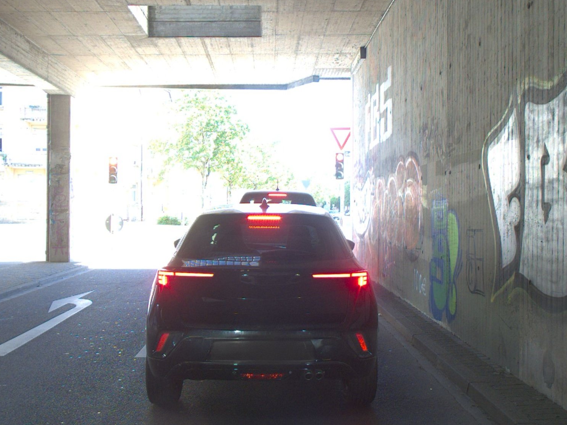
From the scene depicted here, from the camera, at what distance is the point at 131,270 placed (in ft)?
48.9

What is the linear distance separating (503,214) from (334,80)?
1158 centimetres

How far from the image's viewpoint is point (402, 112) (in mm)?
10019

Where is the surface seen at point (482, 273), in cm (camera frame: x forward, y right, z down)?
(634, 206, 60)

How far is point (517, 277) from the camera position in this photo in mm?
5453

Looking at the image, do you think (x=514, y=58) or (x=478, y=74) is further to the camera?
(x=478, y=74)

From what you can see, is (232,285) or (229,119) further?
(229,119)

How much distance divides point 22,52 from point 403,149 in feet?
25.6

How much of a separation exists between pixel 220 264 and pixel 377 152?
327 inches

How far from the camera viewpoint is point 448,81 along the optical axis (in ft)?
24.5

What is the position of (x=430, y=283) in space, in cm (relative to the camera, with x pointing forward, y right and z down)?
(832, 200, 92)

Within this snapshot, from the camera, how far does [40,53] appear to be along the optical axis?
43.6 ft

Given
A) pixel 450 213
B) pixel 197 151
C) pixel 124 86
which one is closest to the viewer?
pixel 450 213

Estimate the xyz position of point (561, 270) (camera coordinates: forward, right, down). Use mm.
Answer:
(4610, 2102, 418)

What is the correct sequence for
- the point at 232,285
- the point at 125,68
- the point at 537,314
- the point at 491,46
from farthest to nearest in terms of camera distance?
the point at 125,68, the point at 491,46, the point at 537,314, the point at 232,285

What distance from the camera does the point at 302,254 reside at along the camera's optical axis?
14.5 ft

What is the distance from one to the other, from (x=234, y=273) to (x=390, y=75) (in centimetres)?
747

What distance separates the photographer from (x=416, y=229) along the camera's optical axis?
9083 mm

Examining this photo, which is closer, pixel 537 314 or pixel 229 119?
pixel 537 314

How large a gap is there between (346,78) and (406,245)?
810 centimetres

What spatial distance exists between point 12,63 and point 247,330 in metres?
9.82

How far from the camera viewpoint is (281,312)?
4.26 meters

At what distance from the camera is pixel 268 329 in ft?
13.8
